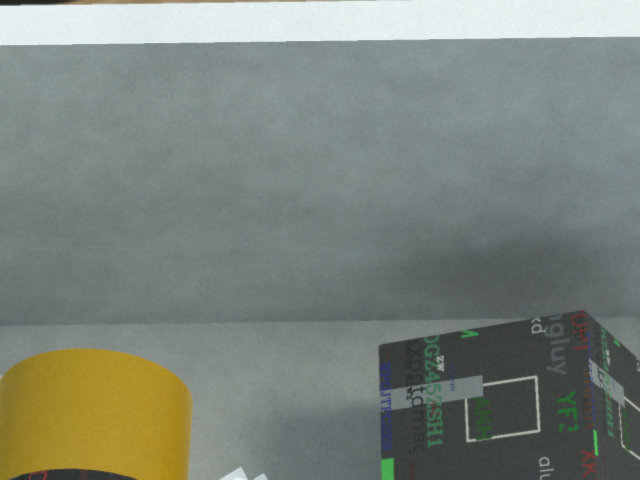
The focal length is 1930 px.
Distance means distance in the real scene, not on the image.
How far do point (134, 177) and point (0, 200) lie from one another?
0.149ft

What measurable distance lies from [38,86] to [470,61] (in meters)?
0.116

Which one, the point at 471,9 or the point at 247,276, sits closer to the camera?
the point at 471,9

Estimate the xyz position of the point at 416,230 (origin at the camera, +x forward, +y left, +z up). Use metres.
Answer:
(0.617, -0.031, 0.003)

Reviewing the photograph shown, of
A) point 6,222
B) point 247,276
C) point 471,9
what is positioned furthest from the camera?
point 247,276

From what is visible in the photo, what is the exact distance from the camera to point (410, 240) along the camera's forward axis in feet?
2.051

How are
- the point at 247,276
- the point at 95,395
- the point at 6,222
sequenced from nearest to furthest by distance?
the point at 95,395 < the point at 6,222 < the point at 247,276

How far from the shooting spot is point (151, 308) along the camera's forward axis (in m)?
0.682

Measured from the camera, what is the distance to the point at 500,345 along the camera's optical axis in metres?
0.610

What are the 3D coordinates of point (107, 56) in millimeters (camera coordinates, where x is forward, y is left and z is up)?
(502, 55, 48)

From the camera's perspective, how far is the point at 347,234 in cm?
62.0

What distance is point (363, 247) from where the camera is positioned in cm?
63.0

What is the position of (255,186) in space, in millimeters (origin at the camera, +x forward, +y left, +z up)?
(583, 19, 16)

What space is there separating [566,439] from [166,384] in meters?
0.123

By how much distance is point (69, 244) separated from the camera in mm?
625

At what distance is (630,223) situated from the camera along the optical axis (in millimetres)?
614

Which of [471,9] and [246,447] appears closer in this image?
[471,9]

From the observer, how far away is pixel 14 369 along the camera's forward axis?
0.575 metres

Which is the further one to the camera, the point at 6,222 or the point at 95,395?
the point at 6,222

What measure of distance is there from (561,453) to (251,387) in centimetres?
14.1

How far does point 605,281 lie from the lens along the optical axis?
663 mm

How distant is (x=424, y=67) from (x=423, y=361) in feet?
0.455

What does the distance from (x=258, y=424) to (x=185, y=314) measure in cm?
4.7
